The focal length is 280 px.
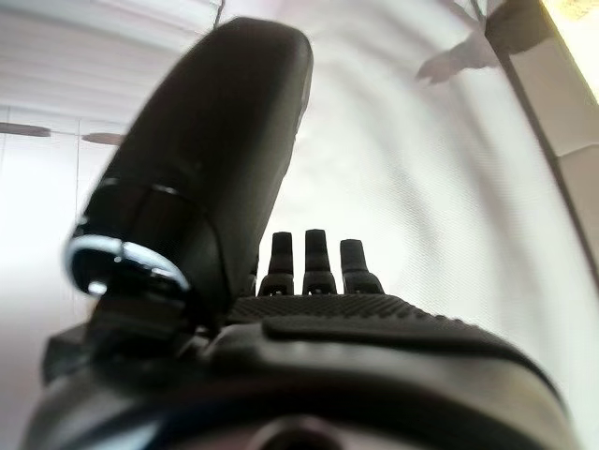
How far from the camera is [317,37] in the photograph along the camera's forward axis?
0.44m

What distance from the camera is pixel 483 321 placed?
310 millimetres
